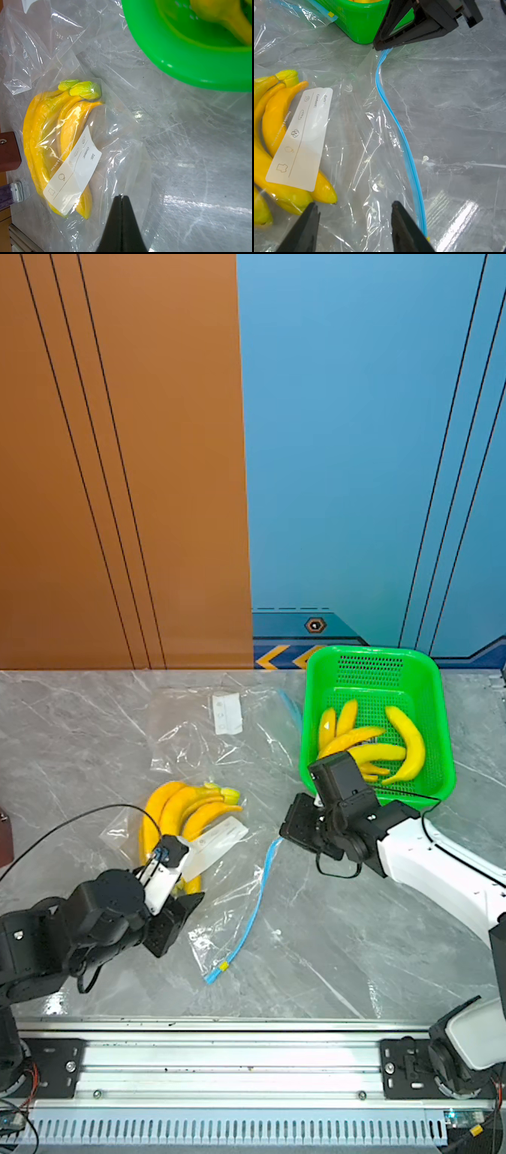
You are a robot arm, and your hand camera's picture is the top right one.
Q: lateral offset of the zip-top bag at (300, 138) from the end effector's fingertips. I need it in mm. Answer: 69 mm to the left.
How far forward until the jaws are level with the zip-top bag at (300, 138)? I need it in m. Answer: Approx. 0.112 m.
